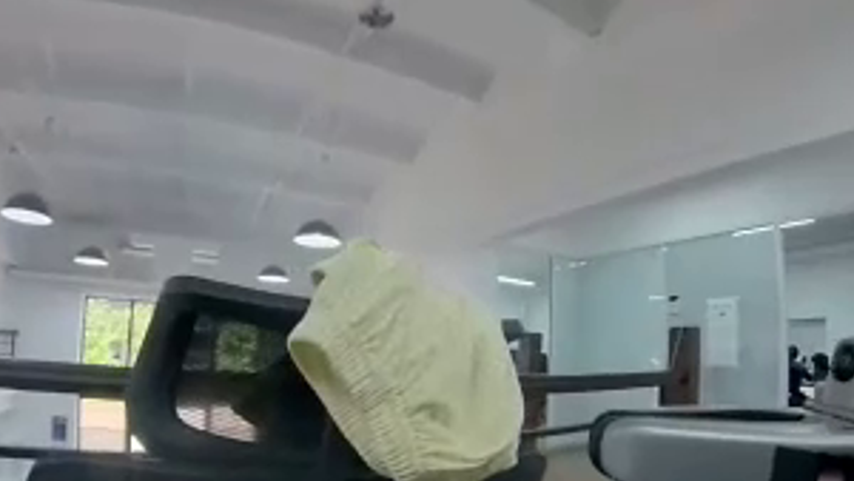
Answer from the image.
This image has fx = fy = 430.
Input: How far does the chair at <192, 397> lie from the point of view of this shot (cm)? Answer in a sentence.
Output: Looking through the camera, the chair at <192, 397> is about 31.4 centimetres away.
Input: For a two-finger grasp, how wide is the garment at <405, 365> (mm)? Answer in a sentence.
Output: The real-world width of the garment at <405, 365> is close to 146 millimetres.
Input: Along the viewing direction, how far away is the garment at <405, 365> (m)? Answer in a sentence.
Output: The distance between the lens and the garment at <405, 365> is 0.214 metres.
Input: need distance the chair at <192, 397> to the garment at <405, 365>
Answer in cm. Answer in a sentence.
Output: The chair at <192, 397> and the garment at <405, 365> sit about 20.8 centimetres from each other.
